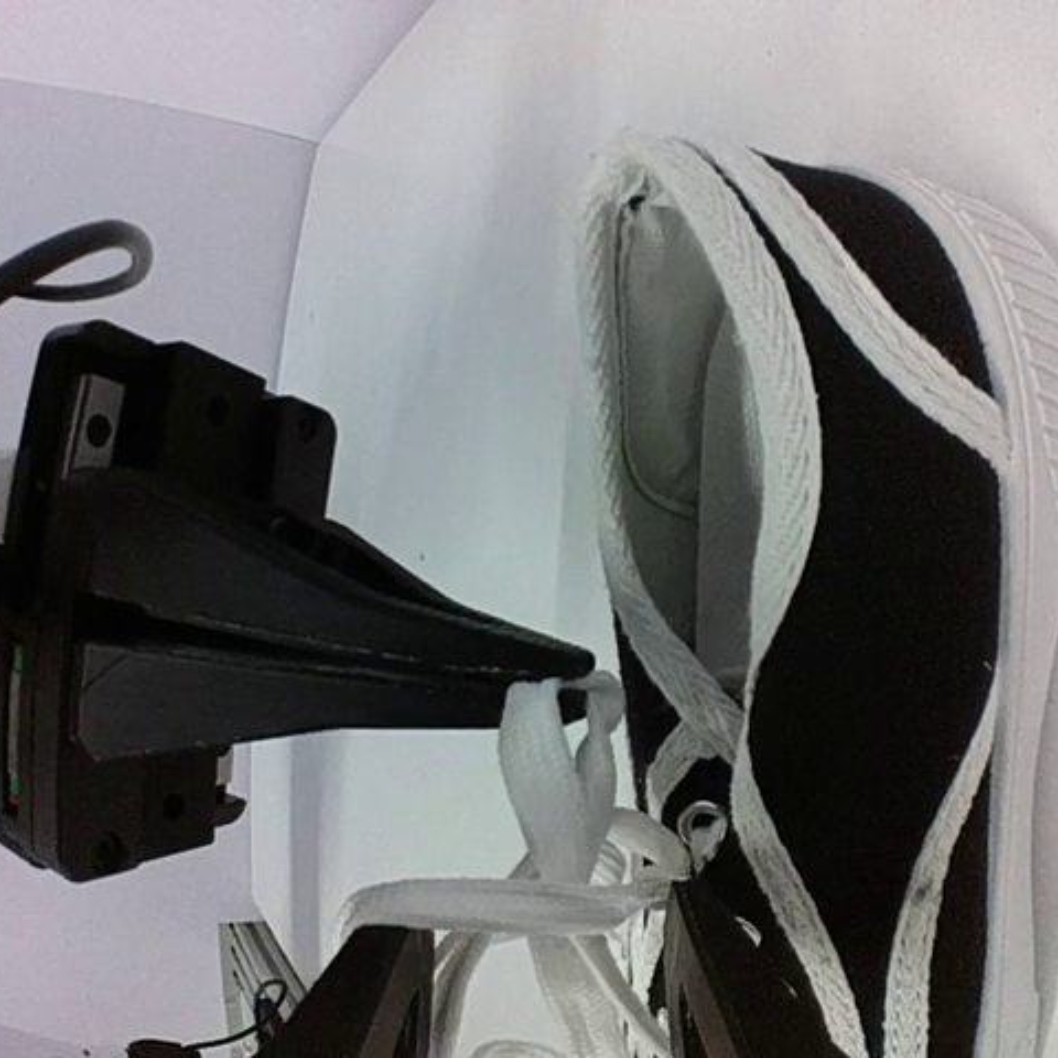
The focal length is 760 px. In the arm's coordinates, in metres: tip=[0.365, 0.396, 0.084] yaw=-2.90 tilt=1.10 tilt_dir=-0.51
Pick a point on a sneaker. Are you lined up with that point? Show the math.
Sneaker: pixel (889, 552)
Where the gripper would land if lowered straight down: (548, 916)
Offset right in the picture ≈ 0.038 m
Offset up in the picture ≈ 0.046 m
Picture right, in the arm's axes = (cos(yaw), sin(yaw)) = (cos(-2.90), sin(-2.90)) = (-0.971, -0.239)
Picture up, in the arm's axes = (-sin(yaw), cos(yaw)) = (0.239, -0.971)
Move = offset right * picture right + offset up * picture up = 0.038 * (-0.971, -0.239) + 0.046 * (0.239, -0.971) = (-0.026, -0.054) m
Goal = tip + move = (0.365, 0.396) + (-0.026, -0.054) = (0.339, 0.342) m
Length of the move = sqrt((-0.026)^2 + (-0.054)^2) = 0.060 m
Lined up (within 0.02 m)? 0.060 >= 0.02, so no
